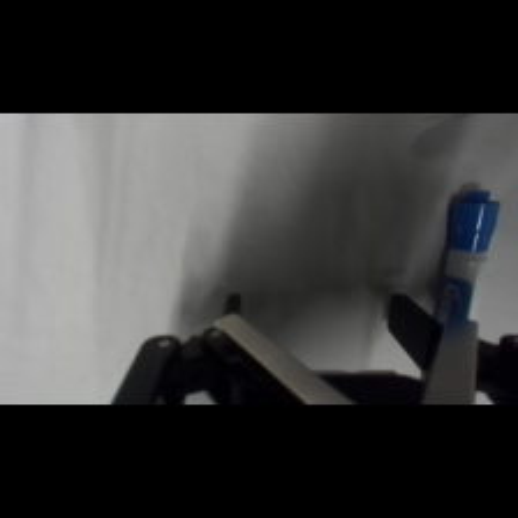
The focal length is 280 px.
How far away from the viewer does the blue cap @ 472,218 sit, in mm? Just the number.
139
